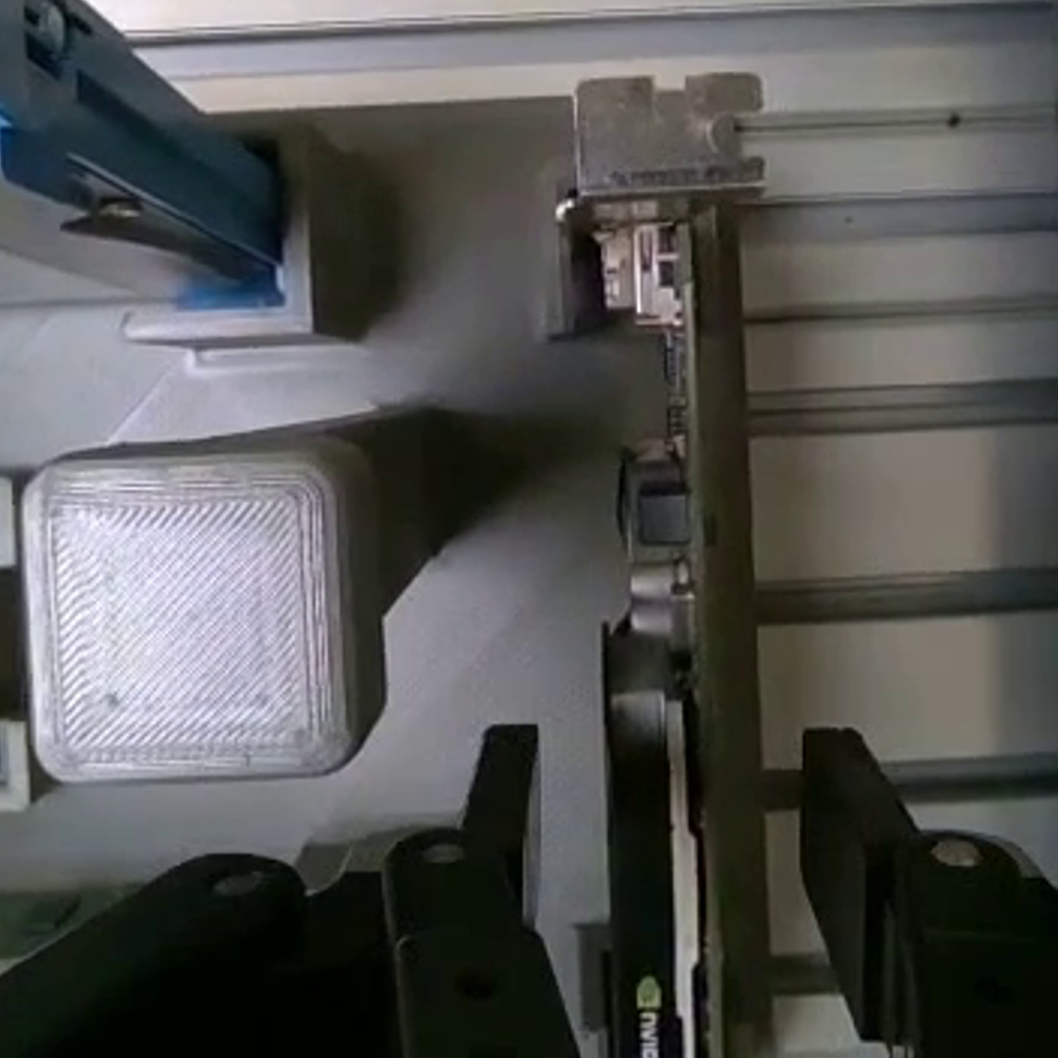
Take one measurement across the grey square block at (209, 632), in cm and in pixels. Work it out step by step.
Actual span ≈ 2.9 cm
Opposite edges: (200, 443), (217, 779)
Span in the image = √((217 - 200)² + (779 - 443)²) = 336 px
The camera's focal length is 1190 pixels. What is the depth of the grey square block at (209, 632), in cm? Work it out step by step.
Depth = focal length · actual span / span in the image = 1190 · 2.9 / 336 = 10.3 cm
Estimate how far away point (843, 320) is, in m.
0.25
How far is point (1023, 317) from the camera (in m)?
0.25
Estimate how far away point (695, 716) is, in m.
0.17
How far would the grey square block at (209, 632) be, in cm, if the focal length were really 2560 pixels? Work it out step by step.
Depth = focal length · actual span / span in the image = 2560 · 2.9 / 336 = 22.1 cm
